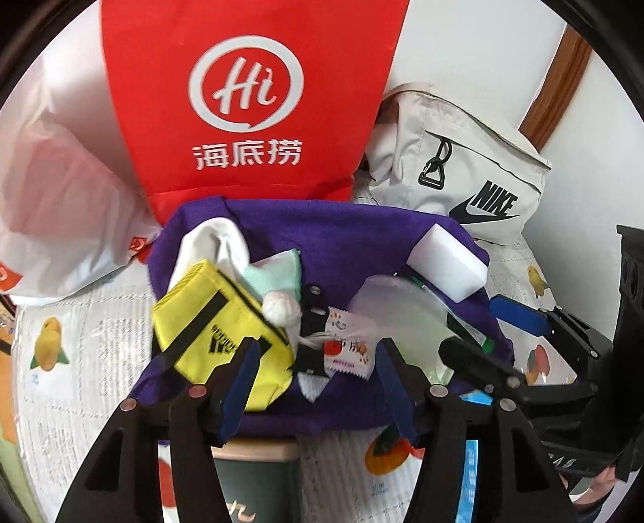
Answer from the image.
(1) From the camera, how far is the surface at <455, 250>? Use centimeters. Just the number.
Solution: 22.5
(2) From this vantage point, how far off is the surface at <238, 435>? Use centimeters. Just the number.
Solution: 12.3
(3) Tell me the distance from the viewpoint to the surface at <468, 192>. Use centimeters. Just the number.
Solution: 26.4
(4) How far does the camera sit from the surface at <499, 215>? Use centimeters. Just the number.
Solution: 29.1
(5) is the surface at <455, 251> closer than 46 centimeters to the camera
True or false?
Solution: True
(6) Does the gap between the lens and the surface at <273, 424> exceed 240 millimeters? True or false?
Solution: False
